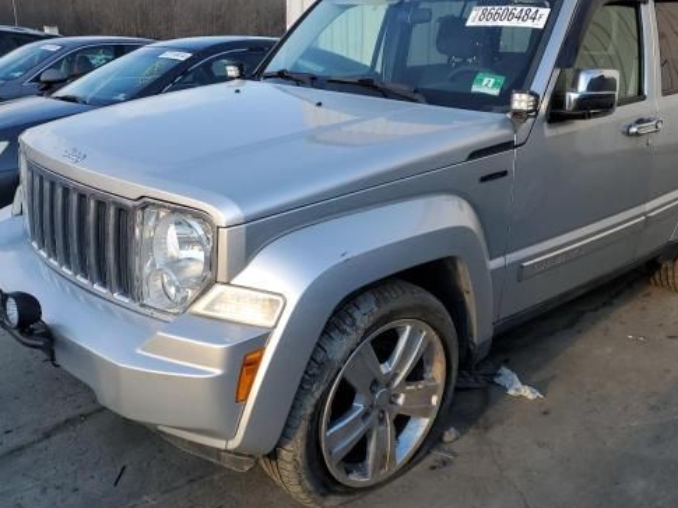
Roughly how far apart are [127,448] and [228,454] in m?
0.90

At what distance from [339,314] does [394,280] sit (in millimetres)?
290

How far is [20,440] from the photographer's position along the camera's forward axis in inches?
127

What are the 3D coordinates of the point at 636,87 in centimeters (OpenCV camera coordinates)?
(153, -86, 370)

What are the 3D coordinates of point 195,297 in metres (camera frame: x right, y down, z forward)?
(-0.45, 0.13, 2.29)

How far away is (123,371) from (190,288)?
32 centimetres

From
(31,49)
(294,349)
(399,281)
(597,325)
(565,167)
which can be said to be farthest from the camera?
(31,49)

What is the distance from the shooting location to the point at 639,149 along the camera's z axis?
3686 millimetres

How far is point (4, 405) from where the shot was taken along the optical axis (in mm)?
3495

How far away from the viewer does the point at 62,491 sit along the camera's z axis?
289 centimetres

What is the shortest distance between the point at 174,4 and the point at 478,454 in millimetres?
60266

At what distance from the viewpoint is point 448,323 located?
2.85 m

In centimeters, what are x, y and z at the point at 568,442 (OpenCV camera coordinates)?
(101, 83, 320)

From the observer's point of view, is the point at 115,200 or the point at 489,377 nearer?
the point at 115,200

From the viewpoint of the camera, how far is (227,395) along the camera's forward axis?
7.19 ft

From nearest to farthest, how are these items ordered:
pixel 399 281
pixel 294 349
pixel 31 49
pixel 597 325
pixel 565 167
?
pixel 294 349 < pixel 399 281 < pixel 565 167 < pixel 597 325 < pixel 31 49

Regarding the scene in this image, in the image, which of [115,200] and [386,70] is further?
[386,70]

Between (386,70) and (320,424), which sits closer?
(320,424)

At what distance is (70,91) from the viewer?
6249mm

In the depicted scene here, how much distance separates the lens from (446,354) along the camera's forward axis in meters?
2.94

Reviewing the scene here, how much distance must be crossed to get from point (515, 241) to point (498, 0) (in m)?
1.17

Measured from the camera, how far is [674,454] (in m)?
3.11

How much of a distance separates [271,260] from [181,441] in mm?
749
